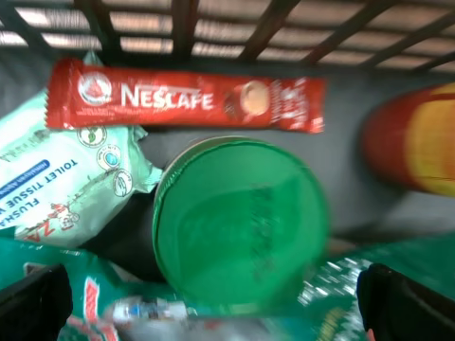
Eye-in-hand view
Is the red packet seen at (100,96) situated within 2.3 inches of the tips of the gripper's fingers, straight-line? Write 1 for yes and 0 for no.

0

Horizontally in the image, is the red packet seen at (100,96) on the left or the right of the green-capped container seen at (241,214)?

left

